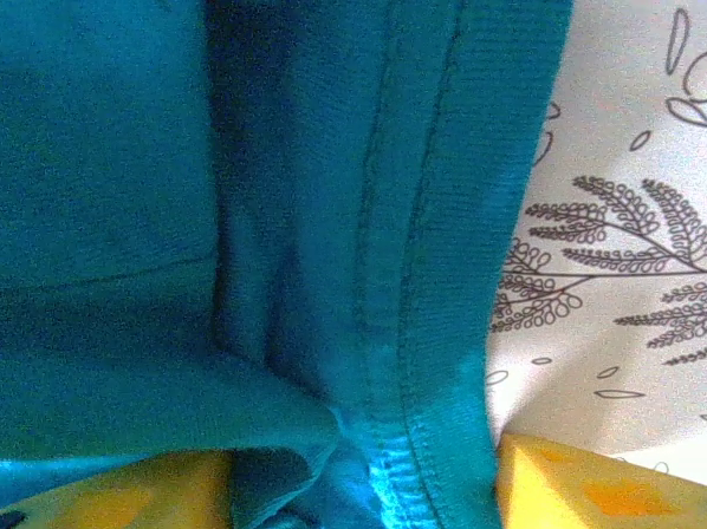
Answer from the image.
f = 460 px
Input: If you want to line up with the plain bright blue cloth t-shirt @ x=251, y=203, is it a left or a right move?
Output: left
